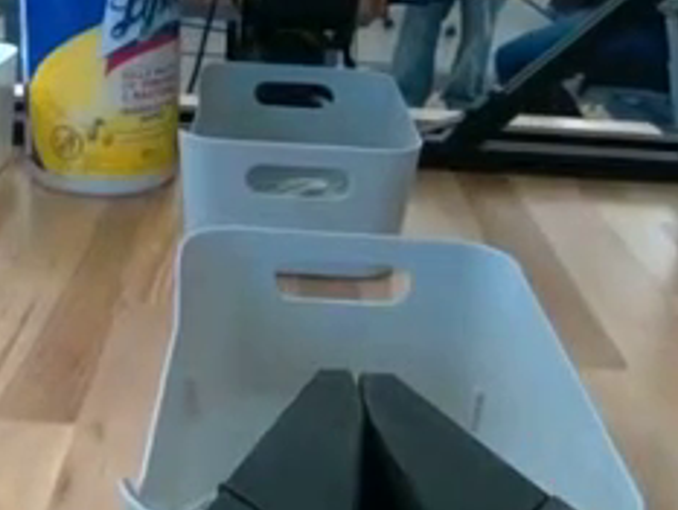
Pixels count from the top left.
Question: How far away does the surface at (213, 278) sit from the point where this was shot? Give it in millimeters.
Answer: 399

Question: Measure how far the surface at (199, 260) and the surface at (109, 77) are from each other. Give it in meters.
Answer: 0.269

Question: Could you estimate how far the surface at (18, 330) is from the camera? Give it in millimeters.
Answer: 465

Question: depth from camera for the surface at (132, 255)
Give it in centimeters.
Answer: 56.2

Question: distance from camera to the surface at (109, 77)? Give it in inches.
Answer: 24.2

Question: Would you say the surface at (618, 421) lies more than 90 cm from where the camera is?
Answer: No

